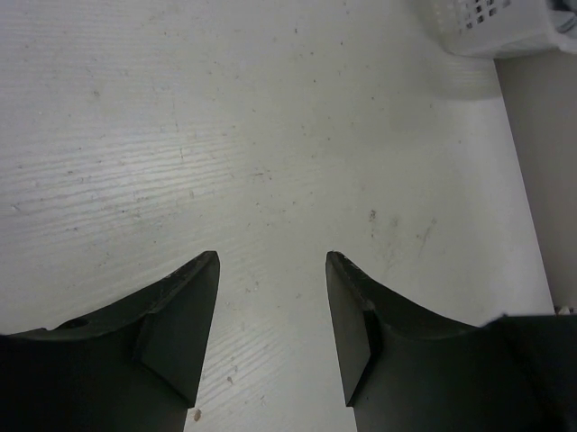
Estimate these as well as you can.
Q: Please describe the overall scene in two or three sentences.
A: The photo looks down on a pale, mostly bare surface with faint lines and a few dark marks or specks. Two dark gripper fingers reach in from the bottom edge, with an open gap between them. A white perforated container is partly visible in the upper right, and a plain greyish area lies beyond the surface's edge on the right.
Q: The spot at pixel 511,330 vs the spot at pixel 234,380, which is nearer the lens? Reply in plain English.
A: Closer: the spot at pixel 511,330
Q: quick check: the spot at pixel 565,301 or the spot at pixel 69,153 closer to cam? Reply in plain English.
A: It looks like the spot at pixel 69,153 is nearer.
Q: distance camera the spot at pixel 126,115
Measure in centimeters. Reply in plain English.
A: Its depth is about 18.5 centimeters.
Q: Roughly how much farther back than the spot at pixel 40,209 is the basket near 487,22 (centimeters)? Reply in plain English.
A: Depth difference is 22.1 centimeters.
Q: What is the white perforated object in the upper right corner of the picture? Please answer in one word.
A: Basket
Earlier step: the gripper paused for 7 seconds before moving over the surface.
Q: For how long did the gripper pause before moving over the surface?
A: 7 seconds
